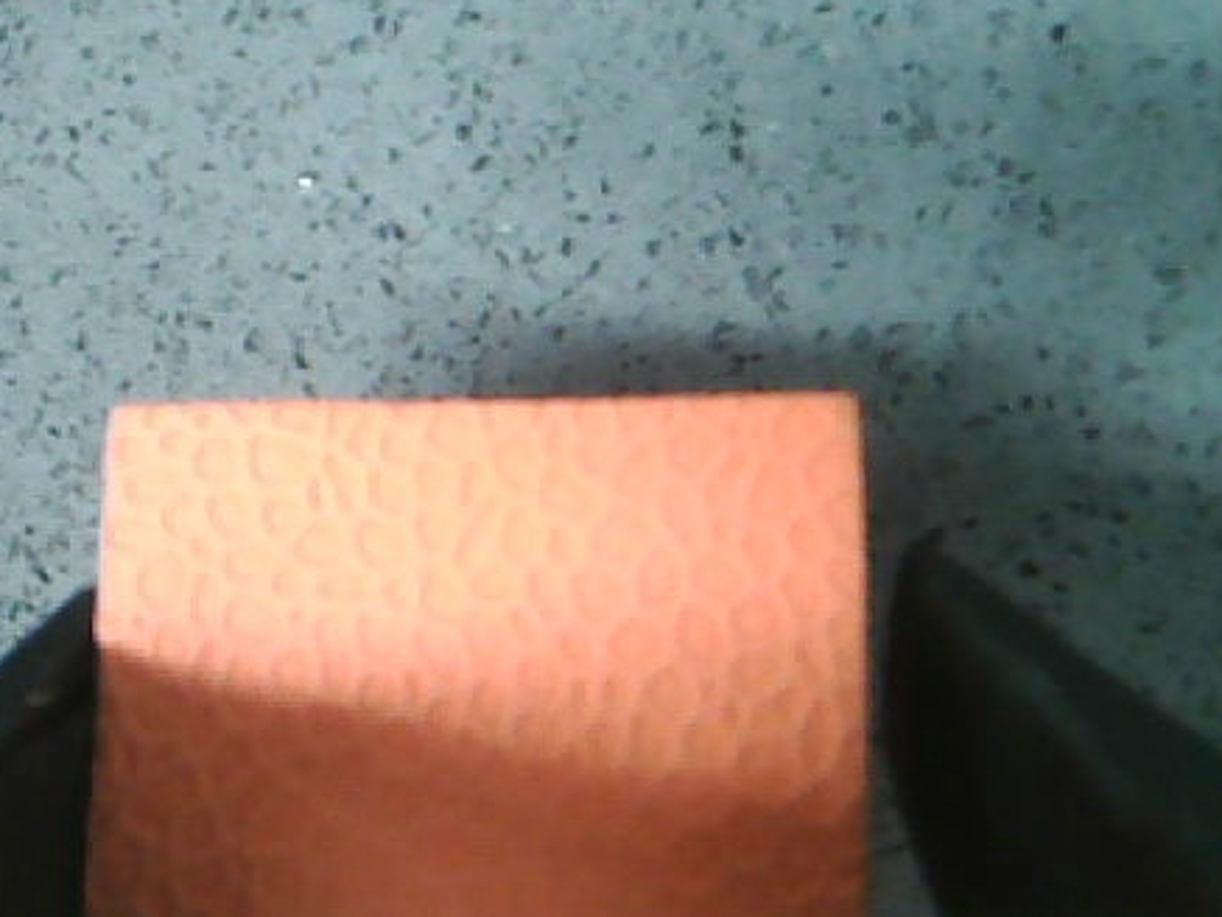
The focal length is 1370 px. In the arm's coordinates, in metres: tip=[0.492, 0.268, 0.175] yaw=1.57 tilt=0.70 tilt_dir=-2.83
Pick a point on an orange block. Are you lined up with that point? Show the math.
Orange block: at (485, 691)
Spot straight below the gripper: (521, 672)
Error right in the picture ≈ 0.004 m
Error up in the picture ≈ -0.002 m
Picture right, in the arm's axes = (cos(yaw), sin(yaw)) = (cos(1.57), sin(1.57)) = (0.001, 1.000)
Picture up, in the arm's axes = (-sin(yaw), cos(yaw)) = (-1.000, 0.001)
Move = error right · picture right + error up · picture up = 0.004 · (0.001, 1.000) + (-0.002) · (-1.000, 0.001) = (0.002, 0.004) m
Goal = tip + move = (0.492, 0.268) + (0.002, 0.004) = (0.494, 0.272) m
Length of the move = √(0.002² + 0.004²) = 0.004 m
Lined up (within 0.02 m)? 0.004 < 0.02, so yes
